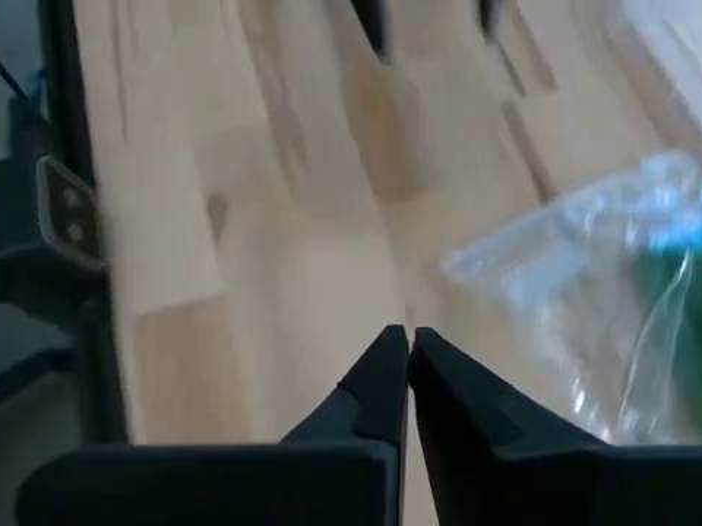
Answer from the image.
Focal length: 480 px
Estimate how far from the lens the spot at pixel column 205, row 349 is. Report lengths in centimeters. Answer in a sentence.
Seen from the camera, the spot at pixel column 205, row 349 lies at a depth of 22.9 cm.

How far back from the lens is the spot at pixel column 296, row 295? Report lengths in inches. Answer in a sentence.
Relative to the camera, the spot at pixel column 296, row 295 sits at a depth of 9.4 in.

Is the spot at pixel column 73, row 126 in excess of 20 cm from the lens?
Yes

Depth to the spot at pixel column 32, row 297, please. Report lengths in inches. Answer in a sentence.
The spot at pixel column 32, row 297 sits 8.6 in from the camera.

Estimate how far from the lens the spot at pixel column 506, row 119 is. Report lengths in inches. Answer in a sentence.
The camera sees the spot at pixel column 506, row 119 at a depth of 10.9 in.

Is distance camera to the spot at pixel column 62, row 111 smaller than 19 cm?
No

